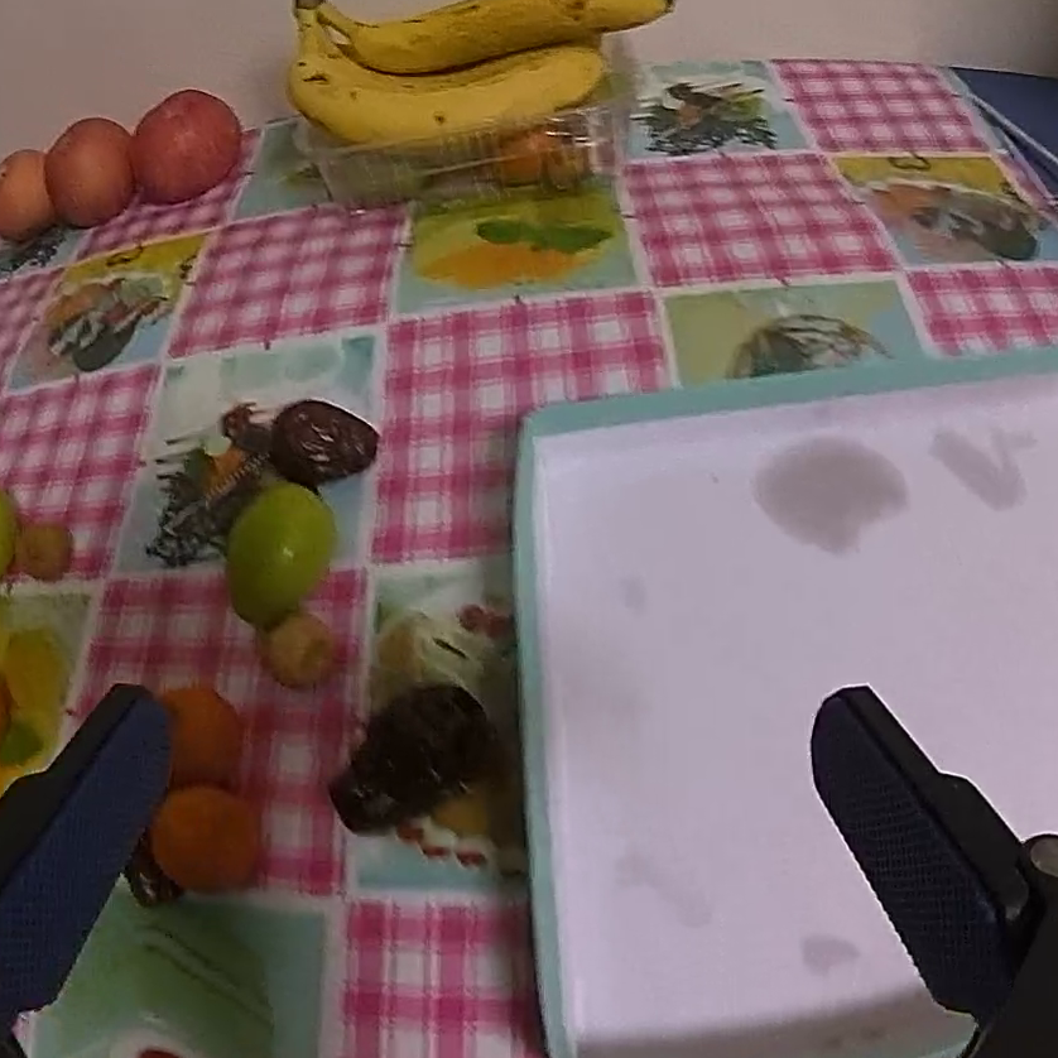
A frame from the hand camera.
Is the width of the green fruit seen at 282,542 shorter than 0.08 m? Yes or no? Yes.
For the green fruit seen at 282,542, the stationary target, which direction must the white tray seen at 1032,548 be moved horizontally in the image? Left.
